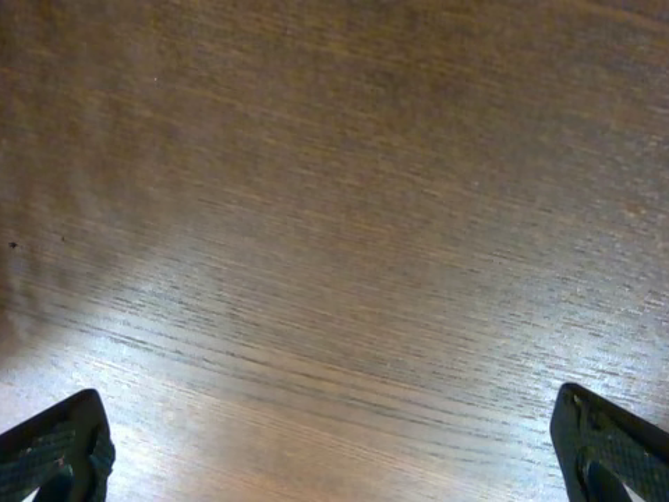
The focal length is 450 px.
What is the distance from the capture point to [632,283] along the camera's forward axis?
0.472 feet

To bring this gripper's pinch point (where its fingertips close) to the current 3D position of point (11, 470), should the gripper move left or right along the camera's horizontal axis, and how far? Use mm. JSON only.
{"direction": "left", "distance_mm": 48}

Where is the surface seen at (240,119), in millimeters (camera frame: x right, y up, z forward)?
(-30, 42, 145)

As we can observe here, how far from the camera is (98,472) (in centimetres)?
9.2

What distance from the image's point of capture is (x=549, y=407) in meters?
0.171

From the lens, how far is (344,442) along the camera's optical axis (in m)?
0.202

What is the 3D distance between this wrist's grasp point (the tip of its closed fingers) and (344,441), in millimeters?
118

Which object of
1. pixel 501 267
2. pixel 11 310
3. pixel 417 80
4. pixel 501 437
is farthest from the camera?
pixel 11 310

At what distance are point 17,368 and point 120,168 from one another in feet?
0.453

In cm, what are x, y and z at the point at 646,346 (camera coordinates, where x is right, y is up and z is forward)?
(10.6, -3.2, 15.2)

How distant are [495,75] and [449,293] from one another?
0.235ft

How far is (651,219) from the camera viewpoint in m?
0.134

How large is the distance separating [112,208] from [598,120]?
166 millimetres

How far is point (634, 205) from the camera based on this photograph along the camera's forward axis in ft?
0.437

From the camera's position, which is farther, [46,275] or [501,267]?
[46,275]

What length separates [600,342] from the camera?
15.5 centimetres

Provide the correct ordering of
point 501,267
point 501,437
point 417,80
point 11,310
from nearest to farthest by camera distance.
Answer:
1. point 417,80
2. point 501,267
3. point 501,437
4. point 11,310

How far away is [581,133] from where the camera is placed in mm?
127

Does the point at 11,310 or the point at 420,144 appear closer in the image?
the point at 420,144

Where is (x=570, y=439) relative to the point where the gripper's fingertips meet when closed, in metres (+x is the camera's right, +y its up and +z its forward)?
(0.048, -0.003, -0.007)

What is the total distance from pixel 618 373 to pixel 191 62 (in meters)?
0.178

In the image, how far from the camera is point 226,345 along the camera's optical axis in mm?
190

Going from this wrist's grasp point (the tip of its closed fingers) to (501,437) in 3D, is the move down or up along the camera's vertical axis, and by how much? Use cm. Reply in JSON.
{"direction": "down", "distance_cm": 4.2}

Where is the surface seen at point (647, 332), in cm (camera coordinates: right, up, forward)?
(10.4, -2.7, 15.0)

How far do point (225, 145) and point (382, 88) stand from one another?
55 millimetres

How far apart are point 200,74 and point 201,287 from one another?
0.080 meters

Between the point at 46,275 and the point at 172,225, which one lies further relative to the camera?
the point at 46,275
